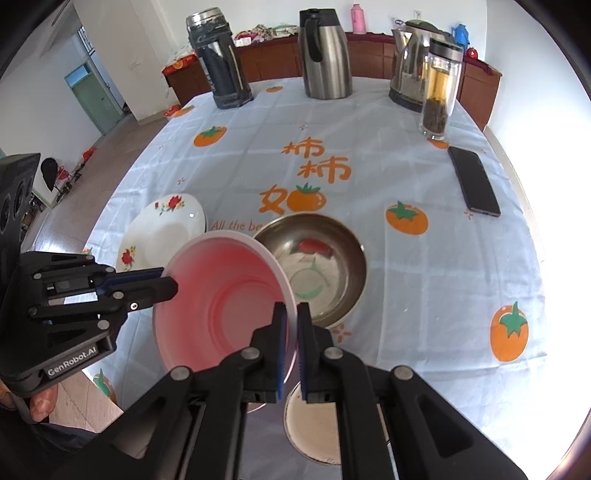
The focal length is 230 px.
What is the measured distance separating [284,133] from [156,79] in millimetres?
3551

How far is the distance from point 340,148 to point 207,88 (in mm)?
2592

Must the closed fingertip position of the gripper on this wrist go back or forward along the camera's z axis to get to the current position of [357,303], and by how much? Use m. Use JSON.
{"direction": "forward", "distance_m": 0.060}

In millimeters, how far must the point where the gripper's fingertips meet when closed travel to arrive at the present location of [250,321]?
54

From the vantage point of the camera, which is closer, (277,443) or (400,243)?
(277,443)

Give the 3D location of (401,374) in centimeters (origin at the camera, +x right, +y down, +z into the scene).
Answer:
(4.0, 4.4, 6.5)

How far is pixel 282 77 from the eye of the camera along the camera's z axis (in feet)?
5.871

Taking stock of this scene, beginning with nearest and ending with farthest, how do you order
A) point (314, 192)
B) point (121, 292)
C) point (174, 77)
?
point (121, 292) → point (314, 192) → point (174, 77)

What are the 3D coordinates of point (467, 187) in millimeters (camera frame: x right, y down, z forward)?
(299, -109, 281)

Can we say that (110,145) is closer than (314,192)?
No

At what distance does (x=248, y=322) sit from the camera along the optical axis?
17.0 cm

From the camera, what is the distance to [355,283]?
0.685ft

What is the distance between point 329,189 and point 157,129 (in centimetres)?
360.6

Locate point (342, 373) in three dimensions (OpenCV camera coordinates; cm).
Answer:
(1.8, 4.1, 6.8)

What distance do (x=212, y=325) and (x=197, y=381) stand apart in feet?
0.358

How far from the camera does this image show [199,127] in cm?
53.0

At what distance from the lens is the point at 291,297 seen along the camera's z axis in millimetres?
114

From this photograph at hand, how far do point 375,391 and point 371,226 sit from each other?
0.820 feet

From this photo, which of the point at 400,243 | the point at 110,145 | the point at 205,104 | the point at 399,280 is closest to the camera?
the point at 399,280

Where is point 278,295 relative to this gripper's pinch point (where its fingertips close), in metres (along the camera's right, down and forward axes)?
(-0.009, -0.005, 0.035)

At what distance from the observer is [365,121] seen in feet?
1.335

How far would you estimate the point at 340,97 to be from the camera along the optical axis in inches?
18.62

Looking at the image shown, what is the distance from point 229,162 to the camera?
0.410 metres

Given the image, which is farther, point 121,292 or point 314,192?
point 314,192

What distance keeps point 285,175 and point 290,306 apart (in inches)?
11.48

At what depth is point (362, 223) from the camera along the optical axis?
0.292 metres

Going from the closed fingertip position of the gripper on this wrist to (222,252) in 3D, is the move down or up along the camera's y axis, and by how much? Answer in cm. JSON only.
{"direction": "up", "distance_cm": 3.7}
